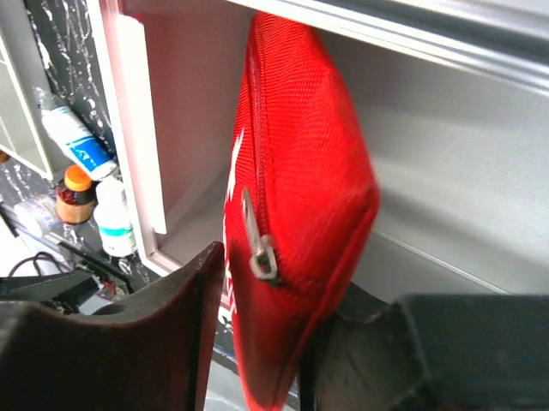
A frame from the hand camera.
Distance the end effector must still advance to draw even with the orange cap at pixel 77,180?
Around 20.1 cm.
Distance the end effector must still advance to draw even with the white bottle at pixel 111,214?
Around 16.1 cm.
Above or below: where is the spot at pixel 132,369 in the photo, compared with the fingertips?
Below.
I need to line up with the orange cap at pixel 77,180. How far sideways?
22.3 cm to the left.
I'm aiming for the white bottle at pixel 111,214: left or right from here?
Left.
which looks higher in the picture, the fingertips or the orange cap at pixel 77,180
The orange cap at pixel 77,180.
